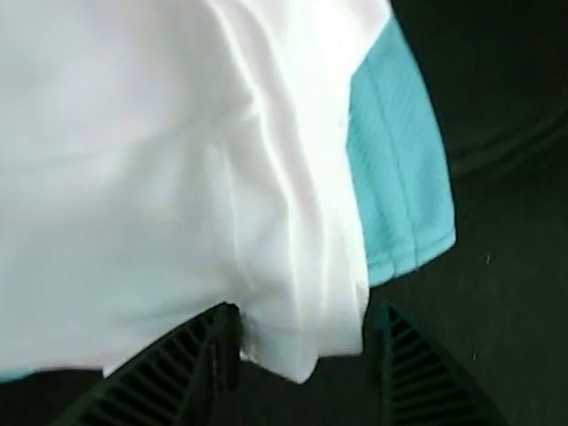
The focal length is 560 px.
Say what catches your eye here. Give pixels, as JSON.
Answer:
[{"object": "teal shirt", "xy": [398, 178]}, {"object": "white shirt", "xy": [100, 154]}]

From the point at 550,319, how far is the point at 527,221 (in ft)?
0.14

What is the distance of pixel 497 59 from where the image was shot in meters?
0.22

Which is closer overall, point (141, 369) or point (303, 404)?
point (141, 369)

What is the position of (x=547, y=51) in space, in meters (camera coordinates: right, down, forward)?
(0.100, -0.061, 0.222)

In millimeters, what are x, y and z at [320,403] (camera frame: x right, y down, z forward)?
(15, 78, 230)

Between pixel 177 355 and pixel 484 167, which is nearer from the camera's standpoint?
pixel 177 355

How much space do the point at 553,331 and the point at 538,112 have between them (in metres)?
0.09

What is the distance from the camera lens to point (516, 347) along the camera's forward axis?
0.765 feet

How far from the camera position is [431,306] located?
0.753 ft

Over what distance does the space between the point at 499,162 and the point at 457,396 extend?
0.15 metres

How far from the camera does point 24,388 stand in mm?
222

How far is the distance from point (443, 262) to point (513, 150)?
0.05 m

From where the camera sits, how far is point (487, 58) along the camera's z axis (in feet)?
0.72

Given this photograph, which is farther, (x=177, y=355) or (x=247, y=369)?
(x=247, y=369)

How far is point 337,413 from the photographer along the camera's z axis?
0.23 metres

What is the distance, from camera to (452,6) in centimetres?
21.9

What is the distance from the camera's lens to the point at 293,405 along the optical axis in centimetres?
22.9
